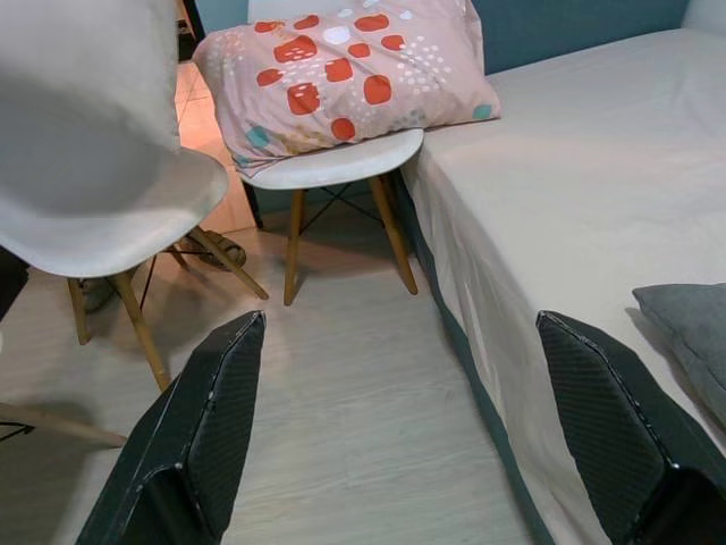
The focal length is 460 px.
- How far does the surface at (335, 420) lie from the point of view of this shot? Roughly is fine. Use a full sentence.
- Measured from the camera, the surface at (335, 420) is 963 millimeters away.
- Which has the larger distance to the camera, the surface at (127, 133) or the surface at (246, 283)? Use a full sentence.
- Of the surface at (127, 133) and the surface at (246, 283), the camera is farther from the surface at (246, 283).
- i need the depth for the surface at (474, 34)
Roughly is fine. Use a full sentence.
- Along the camera's viewing axis, the surface at (474, 34) is 1024 millimeters out.
